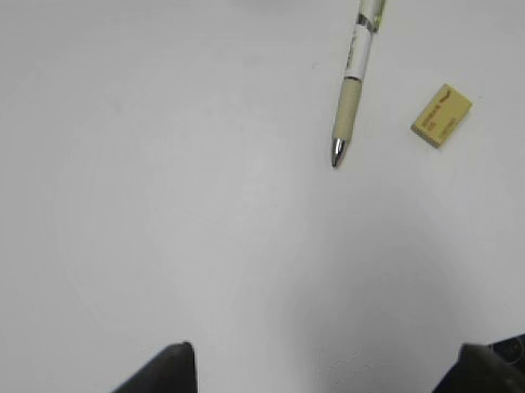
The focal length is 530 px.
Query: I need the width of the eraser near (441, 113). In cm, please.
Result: Around 2.1 cm.
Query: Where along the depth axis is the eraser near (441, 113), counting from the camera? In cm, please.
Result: Around 29.7 cm.
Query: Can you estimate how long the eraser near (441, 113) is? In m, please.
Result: Around 0.033 m.
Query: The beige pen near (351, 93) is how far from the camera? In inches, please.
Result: Around 12.0 in.
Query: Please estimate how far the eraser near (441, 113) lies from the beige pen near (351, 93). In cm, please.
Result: Around 5.2 cm.
